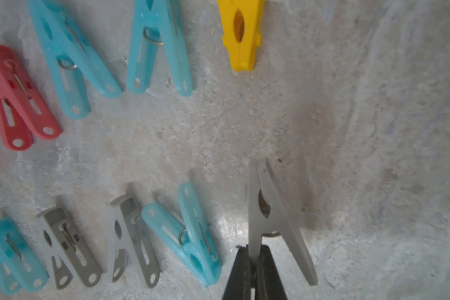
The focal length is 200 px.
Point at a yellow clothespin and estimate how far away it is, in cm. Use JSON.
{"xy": [240, 3], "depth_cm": 7.9}
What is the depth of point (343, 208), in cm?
9.9
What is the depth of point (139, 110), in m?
0.110
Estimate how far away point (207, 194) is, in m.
0.112
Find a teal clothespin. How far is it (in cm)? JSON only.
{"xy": [193, 247], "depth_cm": 10.7}
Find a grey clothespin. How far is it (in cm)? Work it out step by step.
Pixel: (69, 257)
Opposite edges: (39, 213), (77, 277)
Size in the image = √((77 − 39)² + (277 − 213)²) = 74 px
True size ≈ 4.6 cm
Depth = focal length × true size ÷ size in the image = 200 × 4.6 ÷ 74 = 12.4 cm
